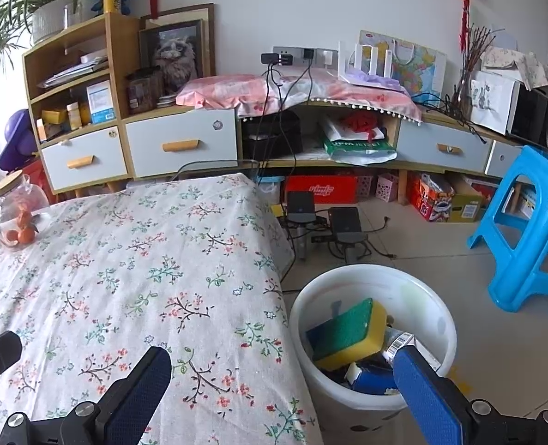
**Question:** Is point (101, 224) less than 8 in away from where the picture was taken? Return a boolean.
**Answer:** False

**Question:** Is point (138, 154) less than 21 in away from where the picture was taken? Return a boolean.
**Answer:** False

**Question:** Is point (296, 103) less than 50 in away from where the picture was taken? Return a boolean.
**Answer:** True

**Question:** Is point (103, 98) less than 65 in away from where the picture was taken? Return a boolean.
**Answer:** True

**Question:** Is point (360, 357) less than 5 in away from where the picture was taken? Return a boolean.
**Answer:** False

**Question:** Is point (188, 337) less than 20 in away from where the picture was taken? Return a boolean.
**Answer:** True

